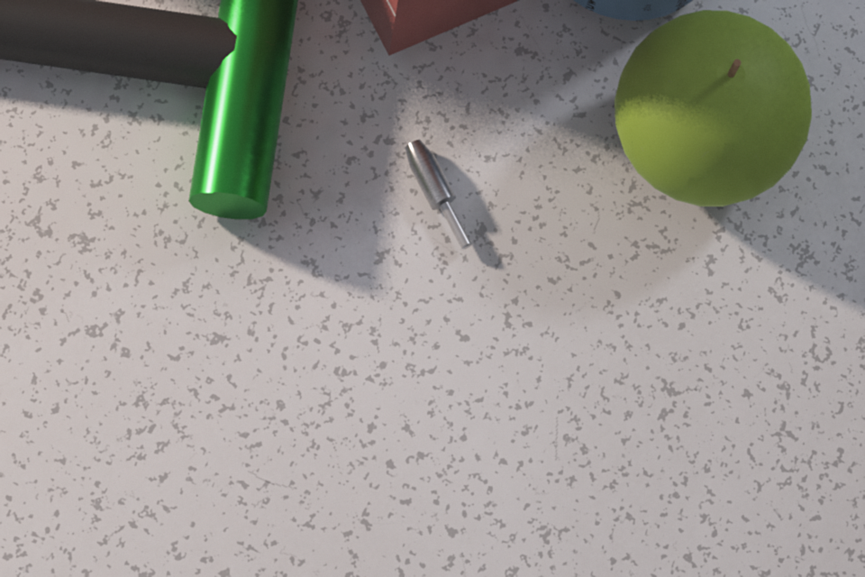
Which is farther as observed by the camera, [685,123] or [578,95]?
[578,95]

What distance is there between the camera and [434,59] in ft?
2.725

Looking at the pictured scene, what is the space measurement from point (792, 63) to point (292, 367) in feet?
0.650

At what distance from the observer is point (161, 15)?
0.802m

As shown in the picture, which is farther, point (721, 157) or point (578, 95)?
point (578, 95)

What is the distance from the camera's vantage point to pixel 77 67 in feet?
2.639

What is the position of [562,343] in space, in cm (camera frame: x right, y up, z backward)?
(4.5, -1.9, -80.3)

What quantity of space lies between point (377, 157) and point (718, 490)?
0.166 m

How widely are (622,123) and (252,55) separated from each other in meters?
0.129

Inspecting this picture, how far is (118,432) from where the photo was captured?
78.2 cm

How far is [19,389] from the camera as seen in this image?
78.3cm

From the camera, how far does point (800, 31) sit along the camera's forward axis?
84.6 cm

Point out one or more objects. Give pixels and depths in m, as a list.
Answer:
- plug (435, 187): 0.806 m

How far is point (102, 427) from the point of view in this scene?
2.565ft

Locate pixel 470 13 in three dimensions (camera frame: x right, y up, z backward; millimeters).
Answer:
(14, 98, -827)

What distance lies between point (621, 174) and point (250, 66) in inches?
5.39

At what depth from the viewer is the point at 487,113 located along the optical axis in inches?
32.53
